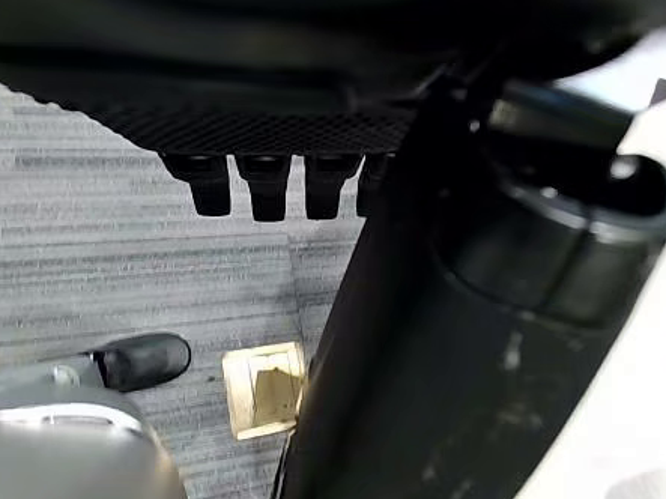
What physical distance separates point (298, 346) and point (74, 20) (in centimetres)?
60.8

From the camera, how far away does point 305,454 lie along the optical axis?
6.4cm

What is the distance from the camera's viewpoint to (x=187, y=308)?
596mm

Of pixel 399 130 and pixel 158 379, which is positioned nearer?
pixel 399 130

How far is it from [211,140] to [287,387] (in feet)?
1.878

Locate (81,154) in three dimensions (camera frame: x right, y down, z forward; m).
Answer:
(-0.341, -0.128, 0.602)

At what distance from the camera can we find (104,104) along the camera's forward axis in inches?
2.53

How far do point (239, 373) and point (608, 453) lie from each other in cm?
41.4

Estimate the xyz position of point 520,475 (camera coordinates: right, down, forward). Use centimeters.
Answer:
(2.3, 2.8, 5.6)

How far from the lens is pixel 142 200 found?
2.008ft

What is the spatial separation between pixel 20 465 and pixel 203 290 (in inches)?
18.76

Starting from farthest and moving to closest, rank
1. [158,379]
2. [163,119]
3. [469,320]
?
[158,379] → [163,119] → [469,320]

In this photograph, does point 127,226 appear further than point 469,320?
Yes

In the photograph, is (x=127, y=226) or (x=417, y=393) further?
(x=127, y=226)

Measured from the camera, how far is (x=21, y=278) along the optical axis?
541 mm

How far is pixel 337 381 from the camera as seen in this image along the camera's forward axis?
0.190ft

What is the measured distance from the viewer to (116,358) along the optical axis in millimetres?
527

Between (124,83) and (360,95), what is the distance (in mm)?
30

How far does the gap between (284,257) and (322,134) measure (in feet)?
1.922

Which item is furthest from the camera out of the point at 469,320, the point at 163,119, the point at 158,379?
the point at 158,379

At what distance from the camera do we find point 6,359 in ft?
1.690

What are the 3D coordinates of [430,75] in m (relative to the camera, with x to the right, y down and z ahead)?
(0.011, -0.020, 0.054)

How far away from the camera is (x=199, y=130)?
7.5 centimetres
